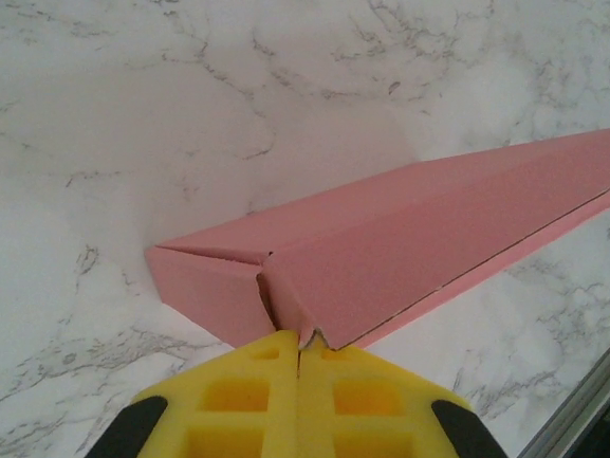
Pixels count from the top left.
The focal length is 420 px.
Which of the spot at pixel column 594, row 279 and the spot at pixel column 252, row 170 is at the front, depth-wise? The spot at pixel column 252, row 170
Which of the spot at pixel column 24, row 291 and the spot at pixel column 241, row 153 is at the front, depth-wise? The spot at pixel column 24, row 291
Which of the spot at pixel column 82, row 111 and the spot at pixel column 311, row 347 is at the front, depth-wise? The spot at pixel column 311, row 347
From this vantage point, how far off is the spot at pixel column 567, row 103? 416 millimetres
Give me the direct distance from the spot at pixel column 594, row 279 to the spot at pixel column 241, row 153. 391 millimetres
